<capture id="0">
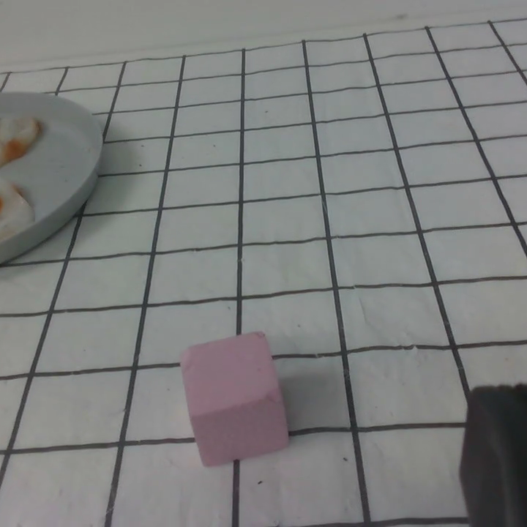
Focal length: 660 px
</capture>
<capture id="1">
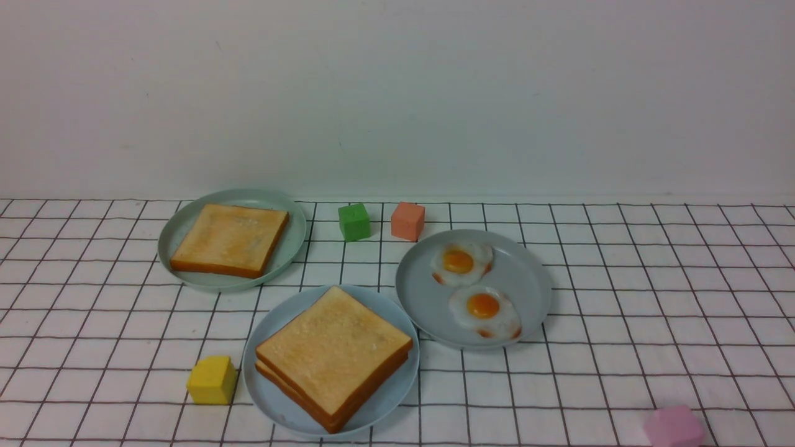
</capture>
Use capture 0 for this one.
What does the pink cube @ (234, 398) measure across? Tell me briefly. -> Maybe 3.4 cm.
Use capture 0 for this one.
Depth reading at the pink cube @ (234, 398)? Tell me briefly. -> Depth: 24.1 cm.
